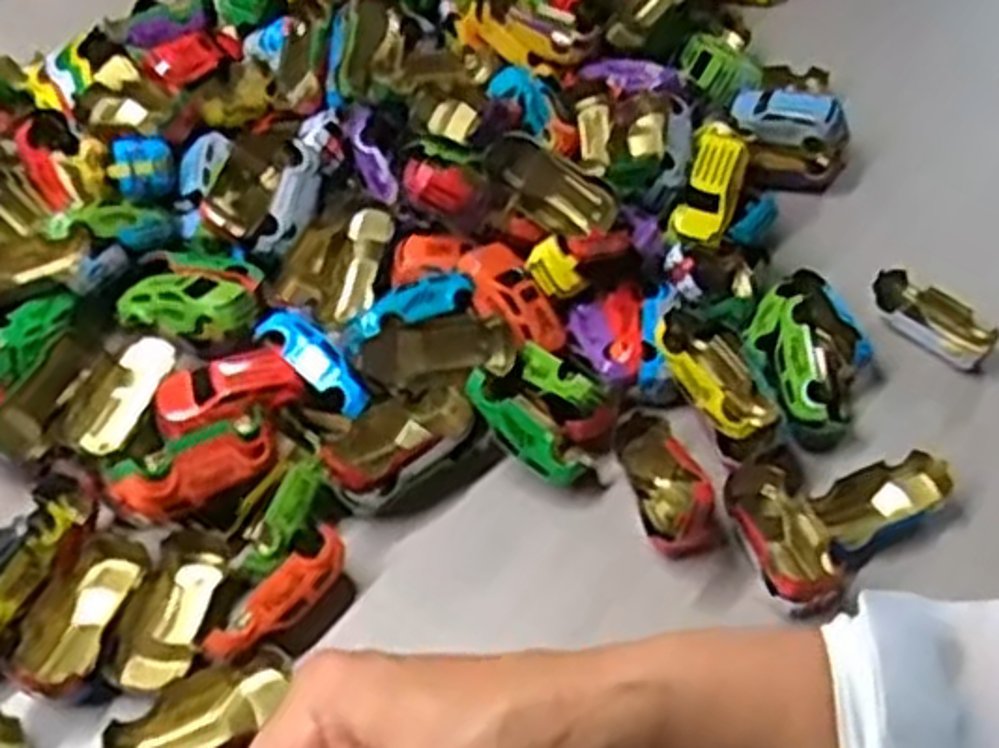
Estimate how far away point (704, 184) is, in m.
0.58
